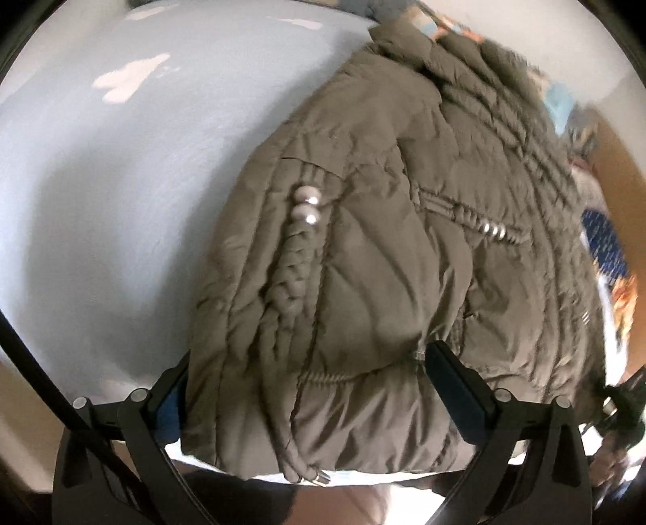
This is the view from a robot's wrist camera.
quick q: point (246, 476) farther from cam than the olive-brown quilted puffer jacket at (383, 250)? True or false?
False.
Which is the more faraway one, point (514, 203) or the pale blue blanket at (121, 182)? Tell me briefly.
Point (514, 203) lies farther out.
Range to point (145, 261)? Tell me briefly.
Estimated at 10.7 centimeters.
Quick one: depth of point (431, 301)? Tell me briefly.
Around 11.5 centimeters.
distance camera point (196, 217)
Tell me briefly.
That's 12.2 centimeters.
